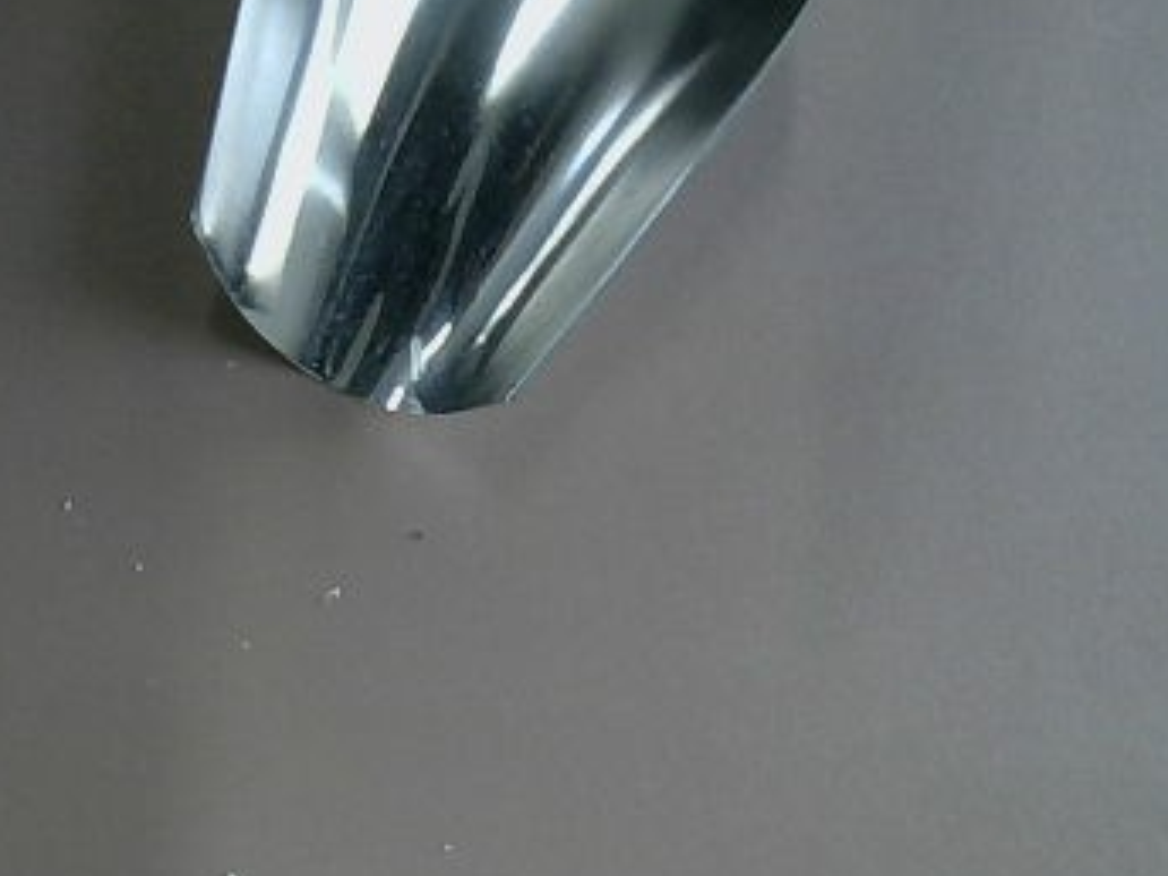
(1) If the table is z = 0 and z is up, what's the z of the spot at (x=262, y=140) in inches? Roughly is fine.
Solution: It's 1 in up.
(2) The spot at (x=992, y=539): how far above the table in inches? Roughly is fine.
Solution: Its height is 0 in.
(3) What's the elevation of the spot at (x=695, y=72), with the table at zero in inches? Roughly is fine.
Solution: It's 1 in up.
